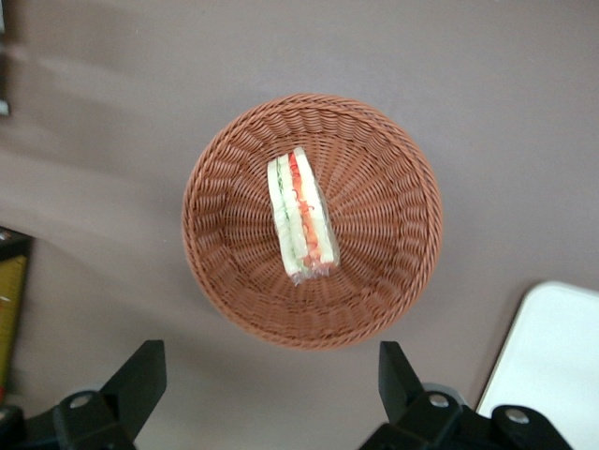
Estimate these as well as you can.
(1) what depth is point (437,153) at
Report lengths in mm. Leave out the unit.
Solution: 441
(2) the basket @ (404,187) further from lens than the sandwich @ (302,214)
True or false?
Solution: true
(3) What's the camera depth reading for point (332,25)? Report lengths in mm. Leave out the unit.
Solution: 418
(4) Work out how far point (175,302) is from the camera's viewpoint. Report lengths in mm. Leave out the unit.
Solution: 492
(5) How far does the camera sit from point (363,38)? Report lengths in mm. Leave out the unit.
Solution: 419
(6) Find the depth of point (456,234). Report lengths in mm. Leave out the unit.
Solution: 459
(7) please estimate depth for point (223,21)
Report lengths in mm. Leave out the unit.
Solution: 422
